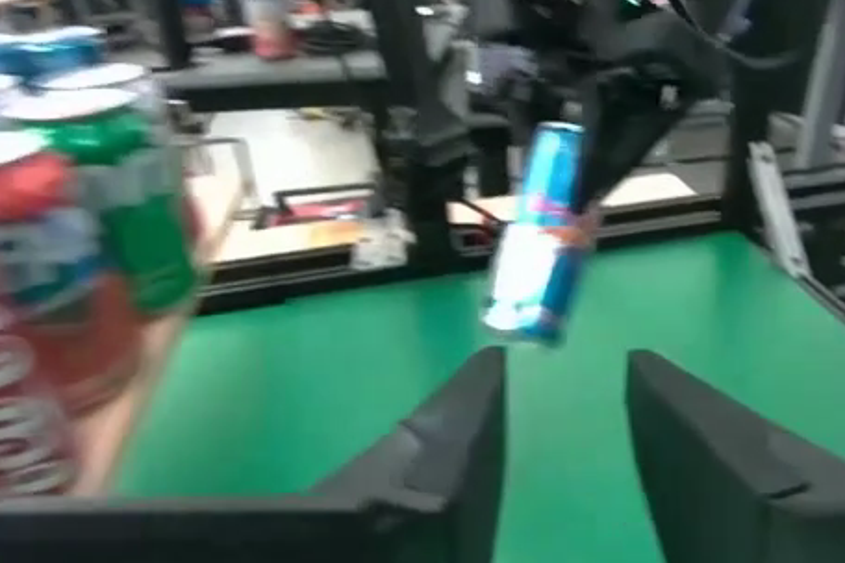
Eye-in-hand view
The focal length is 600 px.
Question: Which way in the image should the gripper move, vertically, to close in on the green Sprite can seen at (89, 121)? Reply with up or down.
Answer: Up.

Question: On which side of the red cola can seen at (8, 182) does the gripper appear in the picture, right or left?
Answer: Right.

Question: Which horizontal side of the green Sprite can seen at (89, 121) does the robot's hand occupy in the photo?
Answer: Right.

Question: If the gripper were moved 7.1 centimeters forward, would its fingertips stop short of the red cola can seen at (8, 182)? Answer yes or no.
Answer: Yes.

Question: gripper goes 40 centimeters forward, fingertips short of the green Sprite can seen at (89, 121)? Answer yes or no.
Answer: No.

